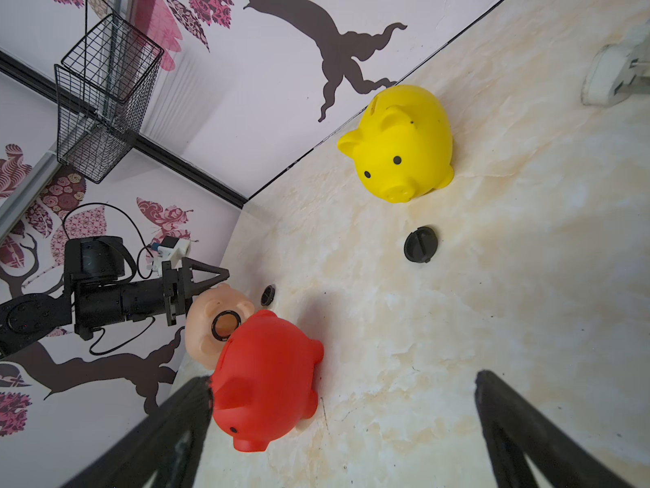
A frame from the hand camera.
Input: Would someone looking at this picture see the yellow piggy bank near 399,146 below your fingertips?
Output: no
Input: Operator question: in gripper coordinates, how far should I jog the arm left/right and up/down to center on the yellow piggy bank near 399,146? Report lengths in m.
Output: 0.050 to the right; 0.044 up
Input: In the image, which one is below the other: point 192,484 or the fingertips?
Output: point 192,484
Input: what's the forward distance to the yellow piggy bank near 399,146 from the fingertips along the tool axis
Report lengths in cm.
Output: 19.5
